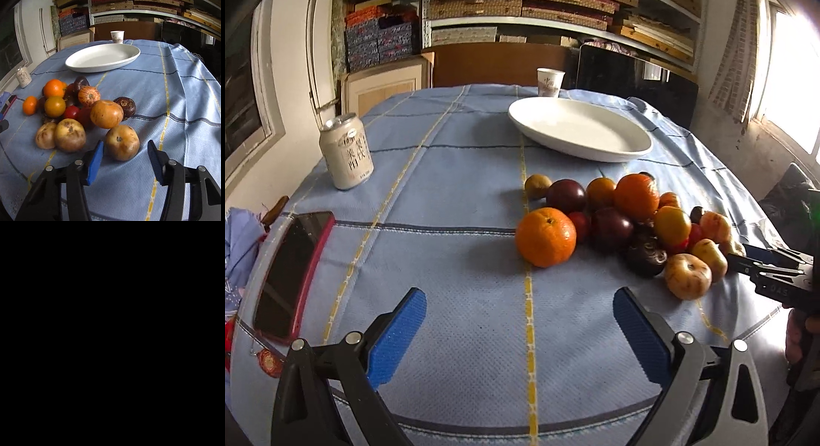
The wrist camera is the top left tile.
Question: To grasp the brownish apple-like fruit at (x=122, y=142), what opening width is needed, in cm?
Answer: The true width of the brownish apple-like fruit at (x=122, y=142) is 3.9 cm.

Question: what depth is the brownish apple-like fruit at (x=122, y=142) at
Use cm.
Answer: From the lens, the brownish apple-like fruit at (x=122, y=142) is about 11.5 cm away.

